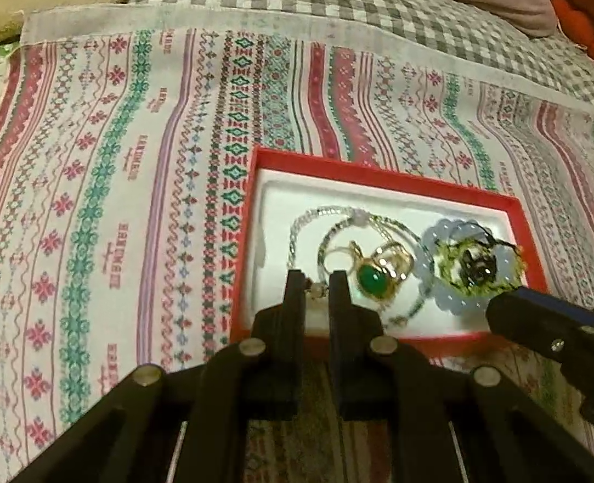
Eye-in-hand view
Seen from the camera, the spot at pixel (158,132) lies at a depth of 21.7 centimetres.
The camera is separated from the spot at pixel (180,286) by 17.8 centimetres.
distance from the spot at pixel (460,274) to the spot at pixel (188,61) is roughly 26.4 centimetres
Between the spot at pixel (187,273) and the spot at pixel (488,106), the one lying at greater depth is the spot at pixel (488,106).
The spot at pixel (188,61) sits 24.9 centimetres from the camera.
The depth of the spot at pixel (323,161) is 17.2 centimetres.
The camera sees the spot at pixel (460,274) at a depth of 17.2 centimetres.
